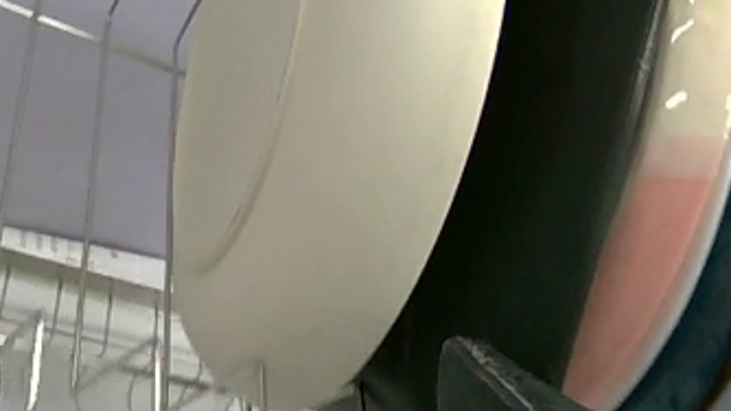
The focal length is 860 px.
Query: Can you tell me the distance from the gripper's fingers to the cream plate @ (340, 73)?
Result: Roughly 71 millimeters.
